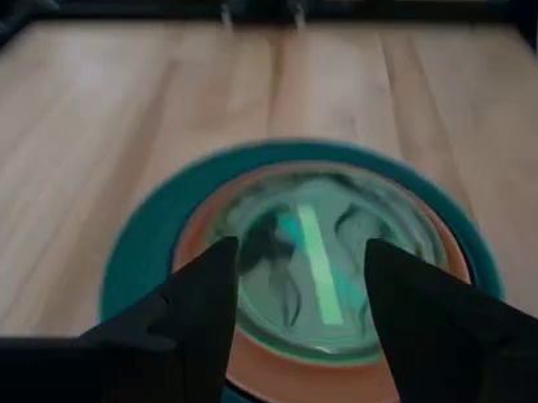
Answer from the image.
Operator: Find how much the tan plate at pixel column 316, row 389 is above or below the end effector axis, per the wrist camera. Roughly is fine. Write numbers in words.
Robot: Twelve centimetres down.
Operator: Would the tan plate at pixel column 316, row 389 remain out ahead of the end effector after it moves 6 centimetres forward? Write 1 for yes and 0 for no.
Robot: 1
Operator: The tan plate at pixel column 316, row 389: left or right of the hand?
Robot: Right.
